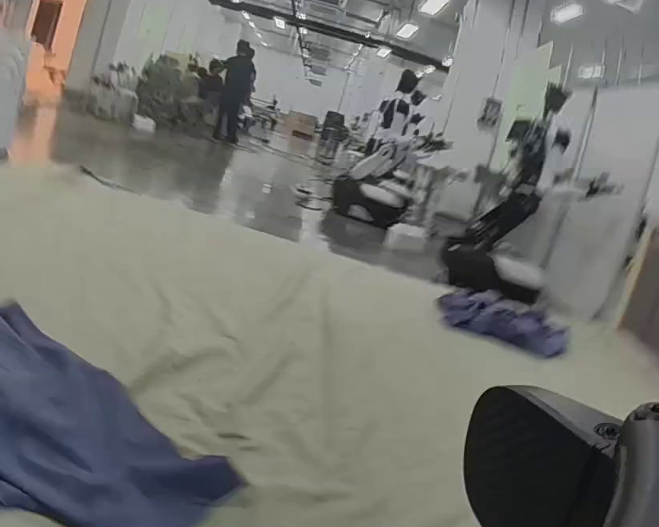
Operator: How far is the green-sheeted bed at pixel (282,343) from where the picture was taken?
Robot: 67.5 centimeters
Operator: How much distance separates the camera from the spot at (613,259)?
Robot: 286.4 centimeters
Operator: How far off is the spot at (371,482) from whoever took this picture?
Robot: 45.1 centimeters
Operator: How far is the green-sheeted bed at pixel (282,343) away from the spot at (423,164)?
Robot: 380.5 centimeters
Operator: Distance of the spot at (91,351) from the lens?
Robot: 46.7 centimeters
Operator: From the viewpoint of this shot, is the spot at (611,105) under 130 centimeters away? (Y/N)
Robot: N
